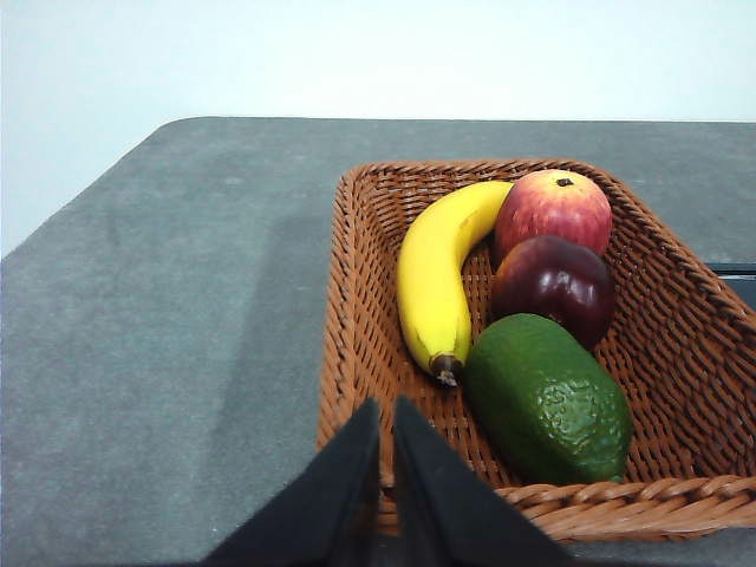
Vertical direction in the photo, the banana located at (435,278) to the avocado located at (548,398): down.
For the dark maroon fruit located at (553,287) versus the avocado located at (548,398) in the camera frame, the vertical direction is up.
Best lateral move for the gripper to line up with the brown woven wicker basket located at (354,306): left.
The answer for where the brown woven wicker basket located at (354,306) is vertically in the image relative to the avocado located at (548,398) is up.
